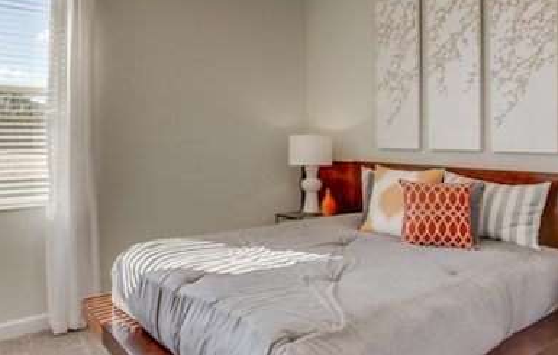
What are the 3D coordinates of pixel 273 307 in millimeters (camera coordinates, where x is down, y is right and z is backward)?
(430, -20, -1607)

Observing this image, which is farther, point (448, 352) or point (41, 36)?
point (41, 36)

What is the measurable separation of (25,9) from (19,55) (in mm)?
300

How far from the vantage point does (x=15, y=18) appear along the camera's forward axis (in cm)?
288

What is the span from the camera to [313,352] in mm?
1359

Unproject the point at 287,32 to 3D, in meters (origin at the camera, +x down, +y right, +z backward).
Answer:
(-1.33, 0.08, -4.24)

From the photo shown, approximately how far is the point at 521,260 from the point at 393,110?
1.64 meters

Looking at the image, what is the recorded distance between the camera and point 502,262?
2.19 m

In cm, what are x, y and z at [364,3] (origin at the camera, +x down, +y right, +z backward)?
(-143, 70, -379)

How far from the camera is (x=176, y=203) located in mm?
3652

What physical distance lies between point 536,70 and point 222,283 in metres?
2.24

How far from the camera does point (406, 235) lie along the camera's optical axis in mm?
2641

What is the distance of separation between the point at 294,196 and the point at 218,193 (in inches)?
33.0

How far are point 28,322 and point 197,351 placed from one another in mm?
1911

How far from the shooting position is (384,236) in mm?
2767

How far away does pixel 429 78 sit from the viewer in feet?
11.0

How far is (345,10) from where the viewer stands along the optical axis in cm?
397

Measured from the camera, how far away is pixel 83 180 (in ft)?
9.95

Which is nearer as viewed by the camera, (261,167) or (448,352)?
(448,352)

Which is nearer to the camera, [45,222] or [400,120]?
[45,222]

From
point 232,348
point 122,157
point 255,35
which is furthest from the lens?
point 255,35

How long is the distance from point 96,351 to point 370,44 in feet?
9.60

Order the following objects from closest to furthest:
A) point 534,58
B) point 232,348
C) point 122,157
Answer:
point 232,348
point 534,58
point 122,157
